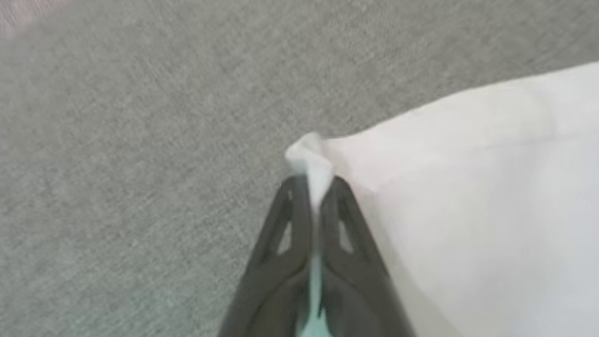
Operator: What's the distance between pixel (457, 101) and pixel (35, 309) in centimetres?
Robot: 12.3
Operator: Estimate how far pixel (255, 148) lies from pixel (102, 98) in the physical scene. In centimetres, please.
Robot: 5.2
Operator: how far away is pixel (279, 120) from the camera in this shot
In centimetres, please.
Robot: 13.3
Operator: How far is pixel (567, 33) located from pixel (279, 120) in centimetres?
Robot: 8.1
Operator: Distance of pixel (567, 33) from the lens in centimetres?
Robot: 12.6
